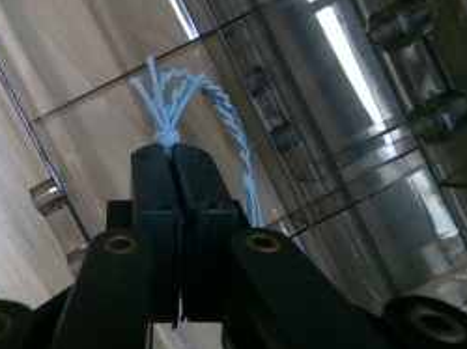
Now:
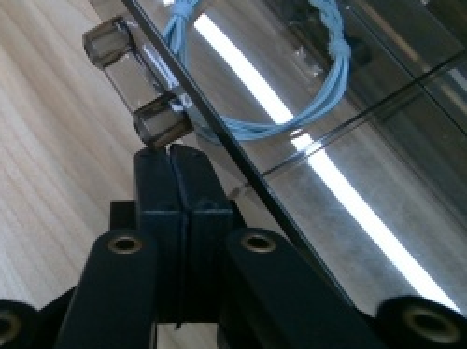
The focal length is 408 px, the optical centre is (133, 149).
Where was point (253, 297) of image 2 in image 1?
on the gripper
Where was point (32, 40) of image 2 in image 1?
[8, 69]
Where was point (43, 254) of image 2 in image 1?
[20, 275]
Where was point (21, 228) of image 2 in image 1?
[0, 253]
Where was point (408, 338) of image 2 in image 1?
on the gripper
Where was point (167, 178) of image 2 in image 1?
on the gripper
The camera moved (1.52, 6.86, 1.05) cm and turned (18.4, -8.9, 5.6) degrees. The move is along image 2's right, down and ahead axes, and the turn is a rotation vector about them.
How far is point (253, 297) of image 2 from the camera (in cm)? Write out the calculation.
In image 1: it moves with the camera, so can't triangulate
Estimated depth ≈ 5.8 cm
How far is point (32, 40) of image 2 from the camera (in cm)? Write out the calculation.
In image 1: (8, 69)
Lens distortion: small
Without the rotation = (8, 69) rotated by (-18.4, 8.9, -5.6) degrees = (75, 211)
Disparity in y = 211 - 40 = 171 px
Pixels from centre = 211 - 149 = 62 px
Depth = (focal length × move down - pixels from centre × move ahead) / disparity = (408 × 6.86 - 62 × 1.05) / 171 = (2798.88 - 65.1) / 171 = 2733.78 / 171 = 16.0 cm
